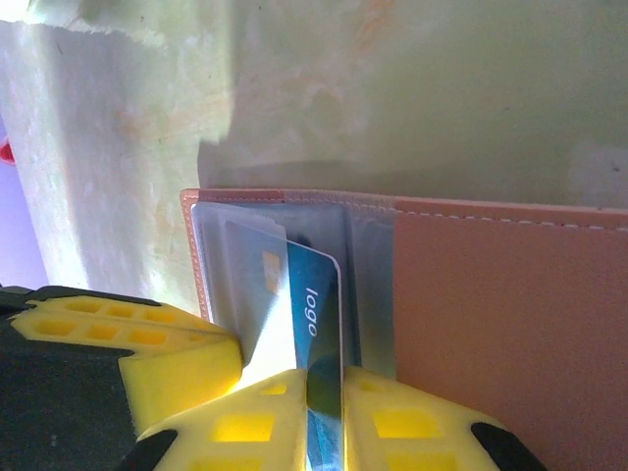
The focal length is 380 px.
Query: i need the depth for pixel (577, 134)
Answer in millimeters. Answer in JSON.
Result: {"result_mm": 60}
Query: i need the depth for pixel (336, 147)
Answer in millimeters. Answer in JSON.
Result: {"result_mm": 96}
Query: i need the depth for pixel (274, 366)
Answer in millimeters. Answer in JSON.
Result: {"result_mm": 113}
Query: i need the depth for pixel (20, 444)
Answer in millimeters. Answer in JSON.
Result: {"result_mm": 91}
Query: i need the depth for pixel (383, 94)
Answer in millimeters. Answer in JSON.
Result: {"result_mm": 83}
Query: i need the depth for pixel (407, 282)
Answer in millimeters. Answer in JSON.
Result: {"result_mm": 80}
